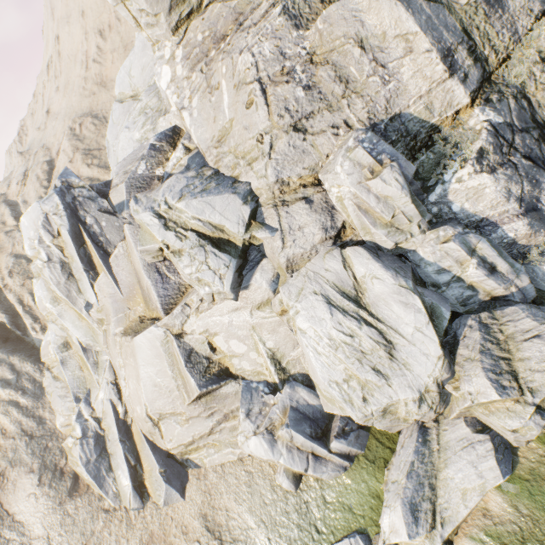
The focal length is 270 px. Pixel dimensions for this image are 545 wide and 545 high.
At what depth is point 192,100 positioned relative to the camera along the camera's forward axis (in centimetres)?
1232

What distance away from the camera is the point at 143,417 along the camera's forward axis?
13641 millimetres

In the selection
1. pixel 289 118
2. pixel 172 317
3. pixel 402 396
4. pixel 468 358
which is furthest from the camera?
pixel 172 317

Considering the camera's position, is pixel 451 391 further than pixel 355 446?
No

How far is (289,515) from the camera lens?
422 inches

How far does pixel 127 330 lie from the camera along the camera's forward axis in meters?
13.8

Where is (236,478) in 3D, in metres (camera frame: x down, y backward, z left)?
(9.25, -12.26, 1.63)

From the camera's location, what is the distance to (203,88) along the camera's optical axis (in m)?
12.0

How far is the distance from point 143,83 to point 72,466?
24000 mm

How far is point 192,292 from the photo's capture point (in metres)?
12.6

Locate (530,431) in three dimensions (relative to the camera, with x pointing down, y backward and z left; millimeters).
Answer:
(4123, -7074, -6709)

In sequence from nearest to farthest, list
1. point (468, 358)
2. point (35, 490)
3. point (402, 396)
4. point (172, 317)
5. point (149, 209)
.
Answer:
point (468, 358)
point (402, 396)
point (149, 209)
point (172, 317)
point (35, 490)

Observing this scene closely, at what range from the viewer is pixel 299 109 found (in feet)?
34.0

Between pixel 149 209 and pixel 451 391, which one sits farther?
pixel 149 209

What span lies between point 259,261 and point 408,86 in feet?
27.0

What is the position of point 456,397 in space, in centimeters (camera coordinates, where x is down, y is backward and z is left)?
(396, -864, -582)

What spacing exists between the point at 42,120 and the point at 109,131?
30.8 meters

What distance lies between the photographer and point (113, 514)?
13.4 meters

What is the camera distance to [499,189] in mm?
8961

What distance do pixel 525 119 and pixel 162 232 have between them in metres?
13.8

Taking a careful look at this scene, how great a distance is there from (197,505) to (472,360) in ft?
42.7

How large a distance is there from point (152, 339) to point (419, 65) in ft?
50.1

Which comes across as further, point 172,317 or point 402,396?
point 172,317
